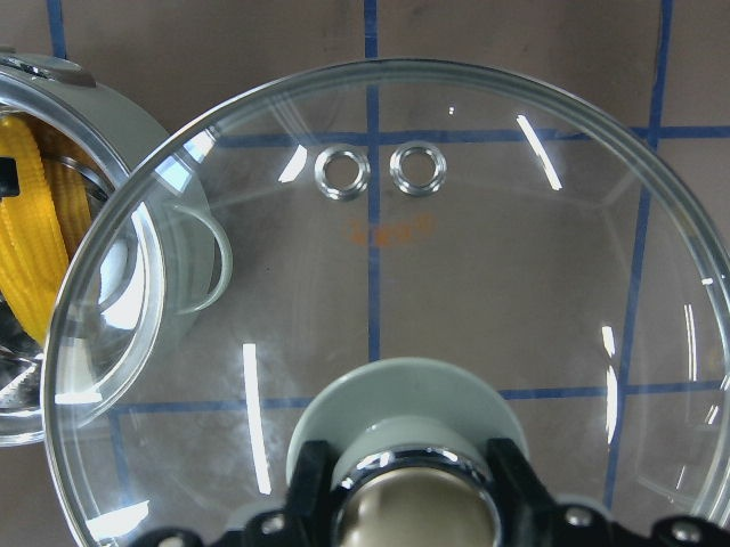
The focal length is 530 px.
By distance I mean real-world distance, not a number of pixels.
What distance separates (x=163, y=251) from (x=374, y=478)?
0.23 meters

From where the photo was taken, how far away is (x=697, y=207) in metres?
0.20

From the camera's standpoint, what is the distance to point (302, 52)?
1.361 feet

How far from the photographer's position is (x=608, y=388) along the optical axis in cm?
49.4

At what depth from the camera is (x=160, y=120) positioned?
0.42 metres

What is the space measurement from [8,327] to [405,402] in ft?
1.26

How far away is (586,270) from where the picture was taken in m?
0.47

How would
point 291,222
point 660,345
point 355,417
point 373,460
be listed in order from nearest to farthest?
point 373,460 → point 355,417 → point 291,222 → point 660,345

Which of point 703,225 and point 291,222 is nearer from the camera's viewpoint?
point 703,225

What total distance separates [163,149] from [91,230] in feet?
0.13

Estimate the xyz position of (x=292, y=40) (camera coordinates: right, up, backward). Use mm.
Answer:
(-62, 180, -412)

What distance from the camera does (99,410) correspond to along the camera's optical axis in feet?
0.71

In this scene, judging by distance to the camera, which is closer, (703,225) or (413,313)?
(703,225)

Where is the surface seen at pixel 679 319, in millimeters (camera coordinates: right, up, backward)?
(271, -44, -464)

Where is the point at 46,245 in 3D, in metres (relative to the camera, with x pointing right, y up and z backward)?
(-0.223, 0.017, -0.360)

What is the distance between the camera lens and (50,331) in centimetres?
19.2

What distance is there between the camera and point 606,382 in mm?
493

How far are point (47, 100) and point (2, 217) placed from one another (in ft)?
0.32

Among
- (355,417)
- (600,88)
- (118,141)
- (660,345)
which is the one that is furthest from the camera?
(660,345)

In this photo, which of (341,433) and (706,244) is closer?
(341,433)

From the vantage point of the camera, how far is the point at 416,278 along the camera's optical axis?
0.47 meters

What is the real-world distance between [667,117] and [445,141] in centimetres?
19.2

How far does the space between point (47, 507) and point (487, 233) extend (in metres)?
0.49
